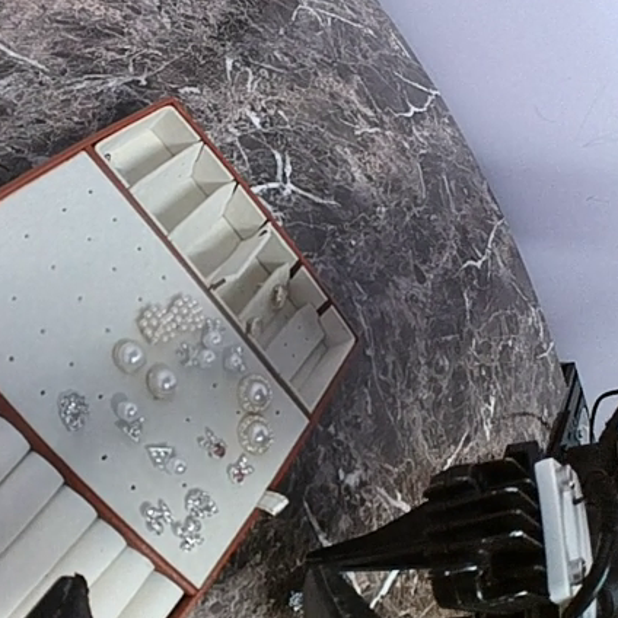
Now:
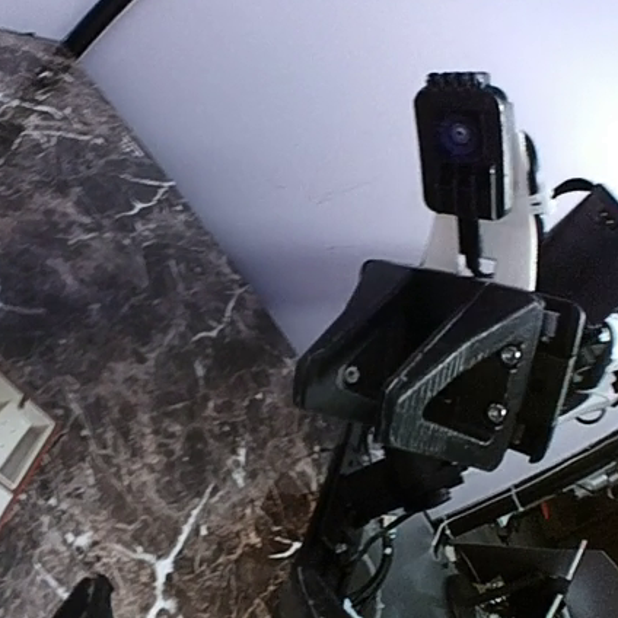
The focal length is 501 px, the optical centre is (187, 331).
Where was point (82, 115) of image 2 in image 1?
[350, 2]
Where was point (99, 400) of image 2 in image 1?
[384, 316]
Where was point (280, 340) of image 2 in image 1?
[527, 285]
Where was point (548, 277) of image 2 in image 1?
out of view
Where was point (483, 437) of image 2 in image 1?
moved
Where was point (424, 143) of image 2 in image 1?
moved
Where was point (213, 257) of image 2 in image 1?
[477, 180]
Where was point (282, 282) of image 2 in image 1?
[533, 222]
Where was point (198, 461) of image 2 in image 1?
[459, 404]
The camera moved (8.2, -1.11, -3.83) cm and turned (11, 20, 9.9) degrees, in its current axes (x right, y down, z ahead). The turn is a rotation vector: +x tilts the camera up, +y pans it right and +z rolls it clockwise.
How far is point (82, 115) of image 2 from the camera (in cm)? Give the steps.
Same point in image 1: (350, 2)
Lens distortion: too large to triangulate
Depth ≈ 58.3 cm
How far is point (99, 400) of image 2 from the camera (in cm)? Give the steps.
Same point in image 1: (384, 316)
Lens distortion: too large to triangulate
Depth ≈ 36.6 cm
